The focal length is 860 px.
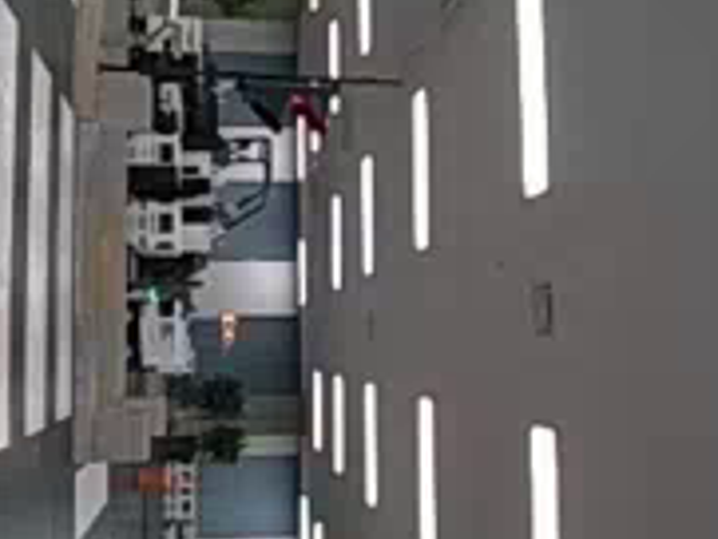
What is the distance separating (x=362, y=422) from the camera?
29.993 feet

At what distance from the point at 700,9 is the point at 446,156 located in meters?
3.21

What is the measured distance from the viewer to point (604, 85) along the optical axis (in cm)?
372.0

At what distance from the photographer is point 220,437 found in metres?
12.52

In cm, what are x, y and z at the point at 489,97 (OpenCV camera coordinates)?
(77.3, -103.9, 526.0)

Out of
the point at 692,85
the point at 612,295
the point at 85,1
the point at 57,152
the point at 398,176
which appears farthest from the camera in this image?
the point at 398,176

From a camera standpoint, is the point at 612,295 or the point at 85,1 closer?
the point at 612,295

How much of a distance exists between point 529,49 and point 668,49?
1370mm

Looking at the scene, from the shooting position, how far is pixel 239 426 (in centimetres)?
1254.6

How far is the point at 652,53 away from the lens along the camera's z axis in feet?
10.88

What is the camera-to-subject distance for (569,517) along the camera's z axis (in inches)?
158.38

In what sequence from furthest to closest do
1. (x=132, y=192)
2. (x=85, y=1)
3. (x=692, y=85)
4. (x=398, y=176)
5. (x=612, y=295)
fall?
(x=132, y=192)
(x=398, y=176)
(x=85, y=1)
(x=612, y=295)
(x=692, y=85)

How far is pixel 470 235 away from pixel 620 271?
212.7 cm

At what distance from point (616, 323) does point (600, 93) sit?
39.17 inches

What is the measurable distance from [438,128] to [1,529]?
4.02 metres

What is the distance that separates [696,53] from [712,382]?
1117mm

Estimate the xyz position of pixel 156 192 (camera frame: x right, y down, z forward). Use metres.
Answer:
(-2.249, -0.856, 9.397)

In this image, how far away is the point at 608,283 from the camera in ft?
12.03

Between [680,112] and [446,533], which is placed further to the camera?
[446,533]

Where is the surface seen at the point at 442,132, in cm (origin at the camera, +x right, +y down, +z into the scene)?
(59.0, -99.7, 634.4)

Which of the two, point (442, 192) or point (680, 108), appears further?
point (442, 192)

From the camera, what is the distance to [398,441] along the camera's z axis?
7602 mm

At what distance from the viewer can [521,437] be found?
4666 millimetres
